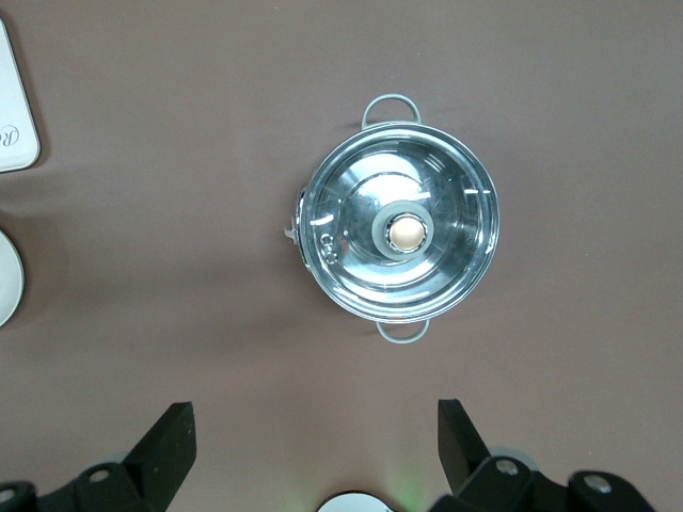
How much distance separates the camera from the surface at (259, 298) in centimeters? 64.1 centimeters
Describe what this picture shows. A view from above shows a pot with a clear lid and two loop handles on a brownish surface, with parts of white objects at the edges and black gripper fingers at the bottom.
Say which is nearer to the lens: the pot near (400, 236) or the surface at (5, 280). the pot near (400, 236)
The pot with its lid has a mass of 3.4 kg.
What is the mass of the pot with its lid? The pot with its lid has a mass of 3.4 kg.
The surface at (281, 38): less than 100 centimeters from camera? Answer yes or no. yes
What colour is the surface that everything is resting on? The surface is a greyish brown.
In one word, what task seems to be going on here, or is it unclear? Unclear
The surface at (122, 21) closer than the surface at (528, 396)? Answer yes or no. yes
